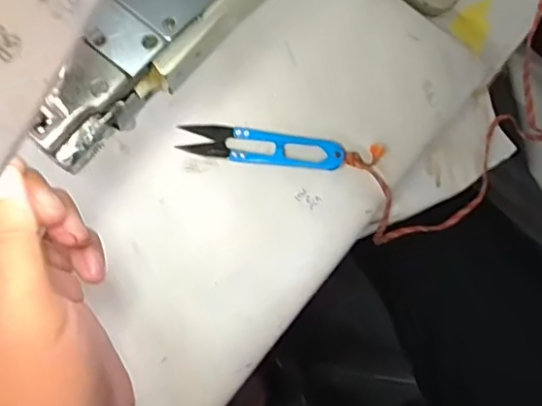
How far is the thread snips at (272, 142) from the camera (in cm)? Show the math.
Edges: (179, 145), (345, 163)
Physical span ≈ 10.5 cm
Span in pixels = √((345 − 179)² + (163 − 145)²) = 167 px
Focal length ≈ 580 px
Distance from the camera = focal length × physical span / span in pixels = 580 × 10.5 / 167 = 36.5 cm
